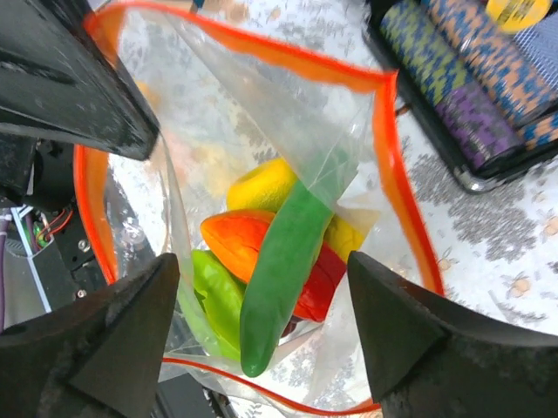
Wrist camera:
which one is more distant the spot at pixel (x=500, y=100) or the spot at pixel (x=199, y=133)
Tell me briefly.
The spot at pixel (x=199, y=133).
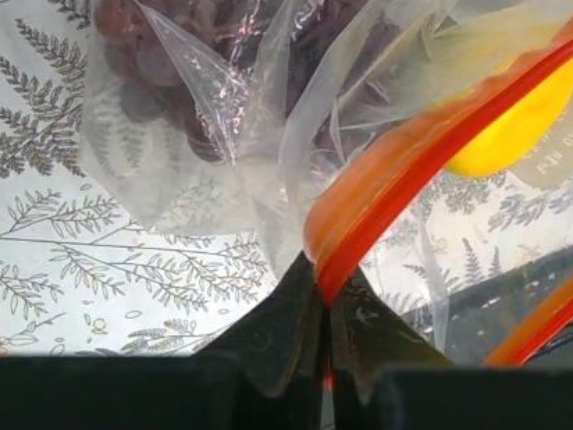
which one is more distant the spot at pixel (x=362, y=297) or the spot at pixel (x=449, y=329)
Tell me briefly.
The spot at pixel (x=449, y=329).
